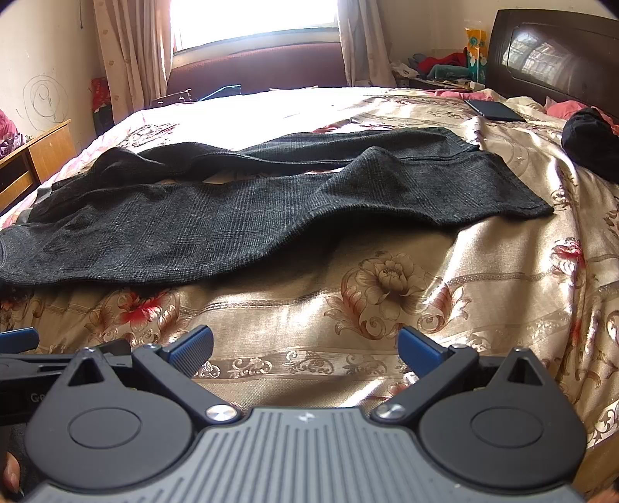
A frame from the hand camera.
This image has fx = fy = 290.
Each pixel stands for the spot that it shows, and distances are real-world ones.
Operator: I'd like to know the distance between point x=293, y=395 and point x=291, y=191. Roughly is fine.
Robot: 9in
Operator: I'd like to know the distance between point x=464, y=331 and point x=332, y=372. Roughly is fine.
Robot: 3in
Operator: I'd like to know the distance between point x=312, y=230 and point x=86, y=180. Roughly is fine.
Robot: 16in
Operator: What's the z-distance of point x=293, y=395 from the camera? Roughly is fine.
Robot: 6in
Operator: between point x=464, y=331 and point x=86, y=180 which is further from camera
Robot: point x=86, y=180
